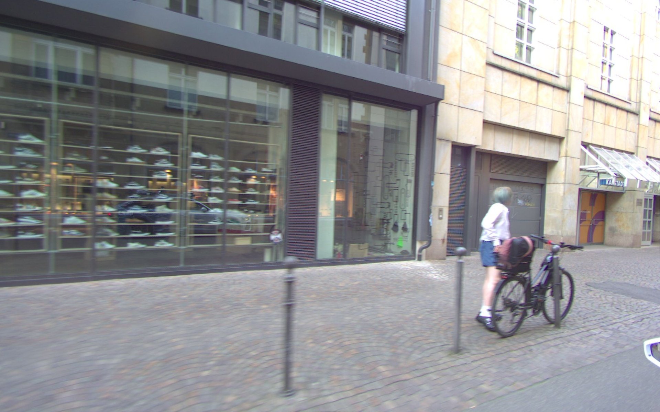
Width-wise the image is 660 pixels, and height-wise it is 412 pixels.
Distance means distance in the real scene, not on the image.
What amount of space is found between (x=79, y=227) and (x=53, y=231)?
1453 millimetres

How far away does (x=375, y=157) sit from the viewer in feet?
33.7

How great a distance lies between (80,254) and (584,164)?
1515 cm

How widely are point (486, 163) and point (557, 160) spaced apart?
3.26 m

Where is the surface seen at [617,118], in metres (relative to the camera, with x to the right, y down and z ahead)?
(11.55, -3.49, 13.73)

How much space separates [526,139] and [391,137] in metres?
5.01

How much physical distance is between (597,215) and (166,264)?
57.3ft

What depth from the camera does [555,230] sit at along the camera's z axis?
12022 millimetres

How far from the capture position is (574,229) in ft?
46.6

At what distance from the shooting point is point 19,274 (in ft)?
16.4

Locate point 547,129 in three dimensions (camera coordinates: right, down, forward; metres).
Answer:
(7.27, -2.57, 11.43)

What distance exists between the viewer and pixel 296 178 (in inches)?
282

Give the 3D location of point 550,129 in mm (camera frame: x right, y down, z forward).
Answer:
(7433, -2597, 11542)

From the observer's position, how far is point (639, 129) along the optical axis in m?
14.5

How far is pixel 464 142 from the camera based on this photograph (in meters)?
9.67

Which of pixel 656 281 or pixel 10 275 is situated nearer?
pixel 10 275

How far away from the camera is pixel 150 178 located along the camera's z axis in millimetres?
5798

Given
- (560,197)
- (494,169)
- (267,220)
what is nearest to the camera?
(267,220)

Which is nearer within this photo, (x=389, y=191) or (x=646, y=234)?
(x=389, y=191)

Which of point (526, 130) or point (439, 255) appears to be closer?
point (439, 255)

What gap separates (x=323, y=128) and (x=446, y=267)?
4.21m

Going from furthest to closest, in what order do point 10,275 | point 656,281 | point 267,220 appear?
point 656,281 → point 267,220 → point 10,275

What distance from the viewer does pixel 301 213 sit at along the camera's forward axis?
718 centimetres
